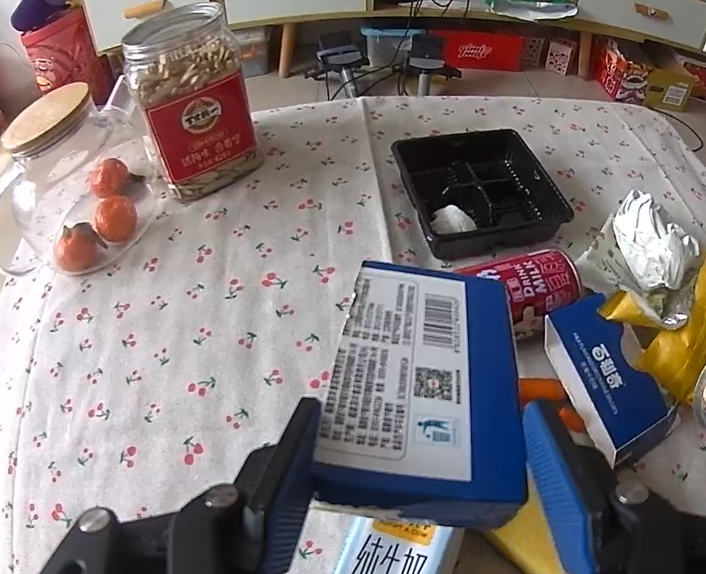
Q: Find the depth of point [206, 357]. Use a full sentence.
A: In camera coordinates, point [206, 357] has a depth of 11.0 in.
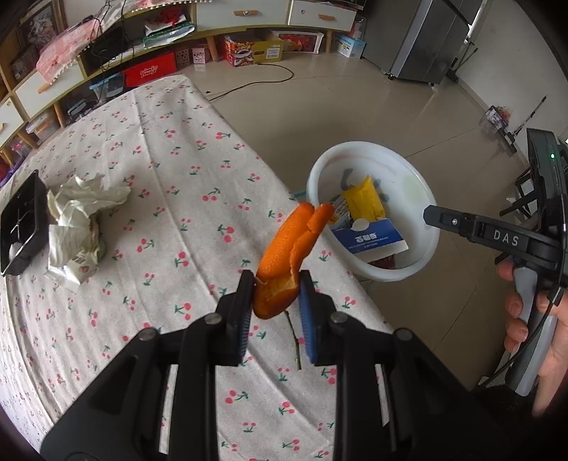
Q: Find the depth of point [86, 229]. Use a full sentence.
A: In camera coordinates, point [86, 229] has a depth of 5.3 in.
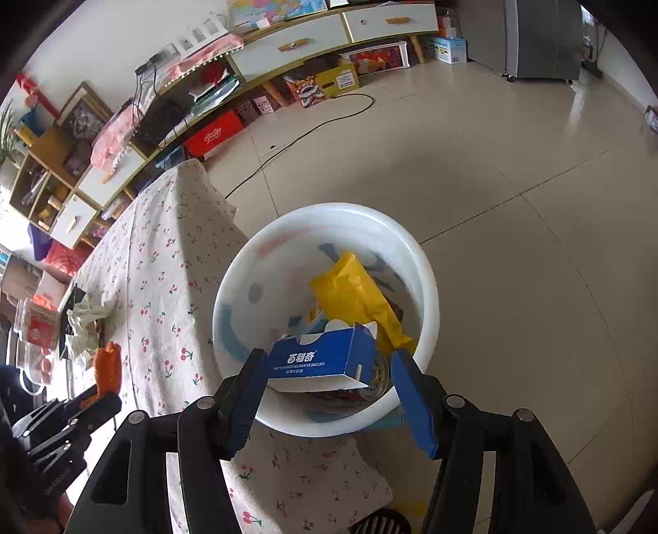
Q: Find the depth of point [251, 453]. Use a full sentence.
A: In camera coordinates, point [251, 453] has a depth of 6.3 in.
